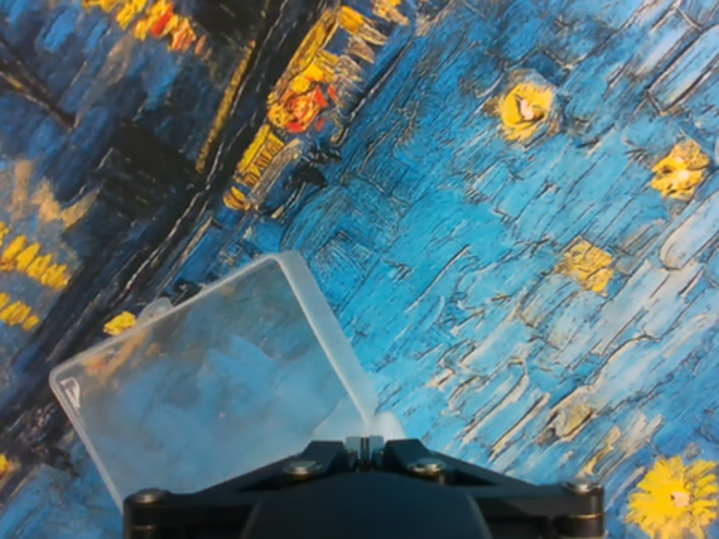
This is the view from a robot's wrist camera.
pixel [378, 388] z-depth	13 inches
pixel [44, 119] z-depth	12 inches
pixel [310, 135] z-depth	12 inches
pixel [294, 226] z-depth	12 inches
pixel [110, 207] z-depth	12 inches
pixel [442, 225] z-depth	12 inches
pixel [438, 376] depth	13 inches
